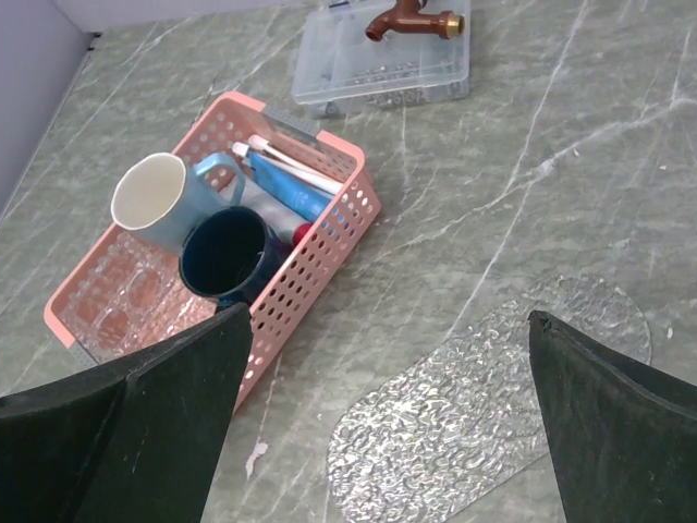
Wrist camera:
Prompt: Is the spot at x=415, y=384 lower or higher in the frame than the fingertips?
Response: In the frame, the spot at x=415, y=384 appears lower than the fingertips.

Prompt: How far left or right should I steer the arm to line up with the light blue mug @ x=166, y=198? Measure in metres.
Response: That's 0.227 m left.

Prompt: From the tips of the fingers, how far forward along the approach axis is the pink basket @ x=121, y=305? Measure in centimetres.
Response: Something like 19.1 cm.

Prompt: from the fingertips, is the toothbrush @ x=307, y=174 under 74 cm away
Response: Yep

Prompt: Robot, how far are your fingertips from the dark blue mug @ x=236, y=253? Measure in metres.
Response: Around 0.365 m to the dark blue mug @ x=236, y=253.

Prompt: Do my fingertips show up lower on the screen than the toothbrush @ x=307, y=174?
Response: Yep.

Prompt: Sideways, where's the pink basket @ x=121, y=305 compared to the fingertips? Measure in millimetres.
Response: Looks like 285 mm left.

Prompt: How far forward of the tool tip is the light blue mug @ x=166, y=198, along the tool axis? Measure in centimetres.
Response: The light blue mug @ x=166, y=198 is 25.8 cm ahead.

